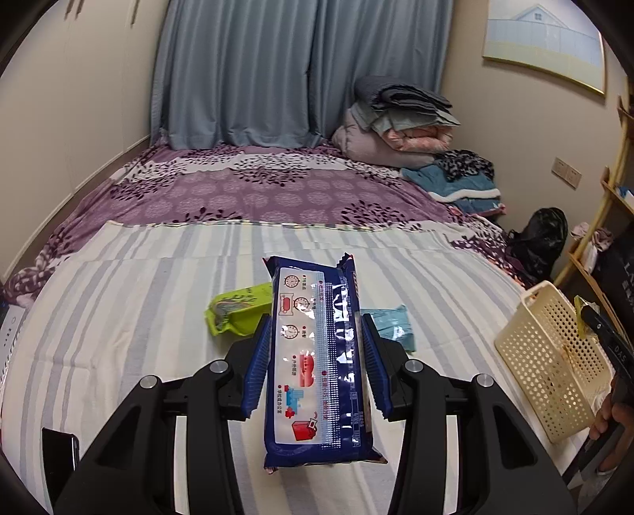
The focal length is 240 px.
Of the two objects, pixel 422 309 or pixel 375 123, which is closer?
pixel 422 309

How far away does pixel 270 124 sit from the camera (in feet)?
4.080

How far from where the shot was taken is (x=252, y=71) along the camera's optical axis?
1.015 m

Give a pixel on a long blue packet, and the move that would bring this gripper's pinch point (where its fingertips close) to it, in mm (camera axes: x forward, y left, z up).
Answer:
(317, 364), offset (-31, -2, -11)

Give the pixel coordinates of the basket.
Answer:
[550,357]

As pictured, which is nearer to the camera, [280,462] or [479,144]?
[280,462]

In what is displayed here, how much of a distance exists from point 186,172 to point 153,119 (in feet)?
1.700

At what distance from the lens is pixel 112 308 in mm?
294

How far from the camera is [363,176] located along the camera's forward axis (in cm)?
111.9

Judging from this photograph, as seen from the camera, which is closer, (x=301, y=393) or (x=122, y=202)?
(x=301, y=393)

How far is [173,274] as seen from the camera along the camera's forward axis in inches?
15.31

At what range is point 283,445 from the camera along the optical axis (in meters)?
0.073

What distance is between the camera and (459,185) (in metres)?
1.075

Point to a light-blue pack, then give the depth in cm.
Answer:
(390, 322), 31.6 cm

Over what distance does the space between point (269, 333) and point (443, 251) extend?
631mm

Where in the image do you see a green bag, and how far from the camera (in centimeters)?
(237, 309), 26.5 centimeters

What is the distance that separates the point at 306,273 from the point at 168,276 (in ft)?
1.175

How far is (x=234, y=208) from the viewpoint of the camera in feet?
2.380

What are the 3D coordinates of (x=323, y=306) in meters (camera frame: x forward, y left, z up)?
(0.121, -0.005, -0.023)

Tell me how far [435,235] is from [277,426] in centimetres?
83.9

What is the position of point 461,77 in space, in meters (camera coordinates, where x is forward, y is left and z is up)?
(1.103, -1.022, 1.272)
